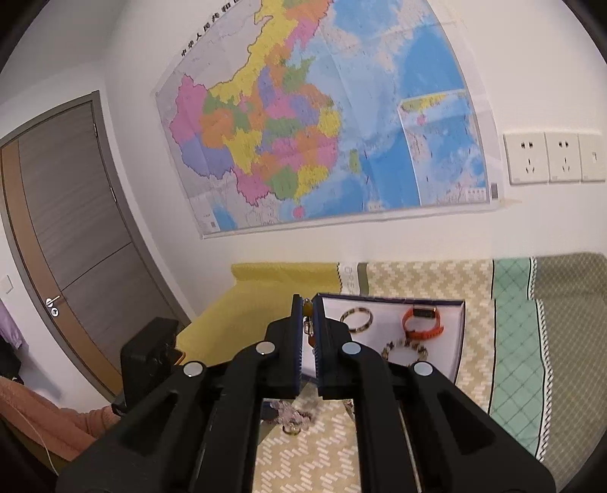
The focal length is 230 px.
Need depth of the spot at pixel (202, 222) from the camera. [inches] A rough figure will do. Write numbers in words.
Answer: Thirty-three inches.
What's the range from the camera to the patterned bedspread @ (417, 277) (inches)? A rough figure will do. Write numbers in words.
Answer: Seventeen inches.
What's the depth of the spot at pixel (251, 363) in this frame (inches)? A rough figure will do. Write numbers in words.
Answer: Three inches.
